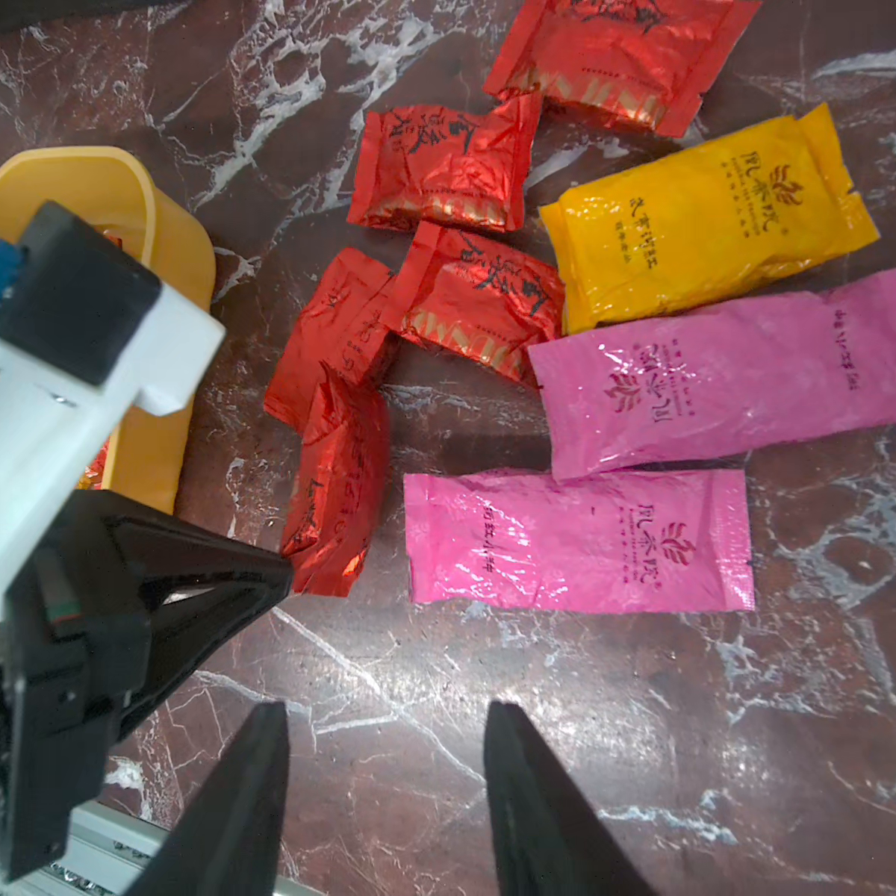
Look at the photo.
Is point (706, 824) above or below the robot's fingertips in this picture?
below

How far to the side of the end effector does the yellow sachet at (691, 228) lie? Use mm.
118 millimetres to the right

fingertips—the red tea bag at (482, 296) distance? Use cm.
about 18.6 centimetres

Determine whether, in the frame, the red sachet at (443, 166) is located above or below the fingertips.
above

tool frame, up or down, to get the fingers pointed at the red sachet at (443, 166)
up

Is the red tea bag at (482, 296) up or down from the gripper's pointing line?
up

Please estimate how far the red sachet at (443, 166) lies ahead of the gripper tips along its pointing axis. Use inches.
about 8.2 inches

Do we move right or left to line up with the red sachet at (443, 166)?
right

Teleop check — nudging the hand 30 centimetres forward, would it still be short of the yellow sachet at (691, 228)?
no

